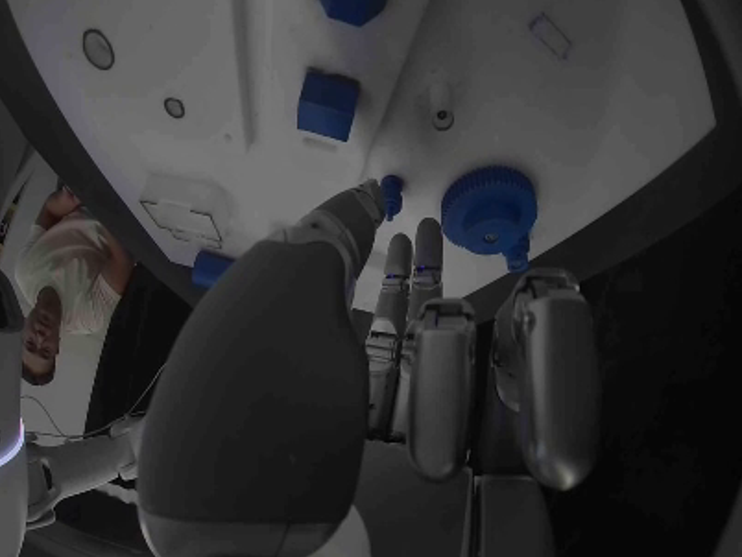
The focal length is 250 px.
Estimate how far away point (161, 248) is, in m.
0.291
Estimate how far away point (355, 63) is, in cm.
8.0
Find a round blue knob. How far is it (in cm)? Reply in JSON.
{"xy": [488, 209], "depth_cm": 12.1}
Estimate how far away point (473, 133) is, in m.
0.102
